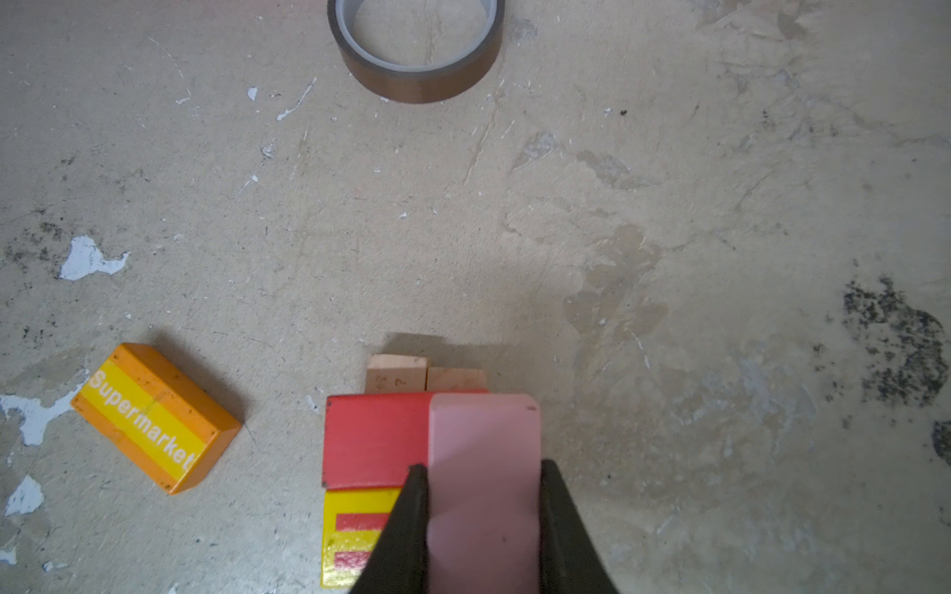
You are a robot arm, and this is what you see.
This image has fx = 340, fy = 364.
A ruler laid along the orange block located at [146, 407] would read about 2.4 in.
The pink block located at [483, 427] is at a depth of 3.5 in.
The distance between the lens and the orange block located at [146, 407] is 5.3 in.
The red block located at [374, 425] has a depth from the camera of 4.7 in.
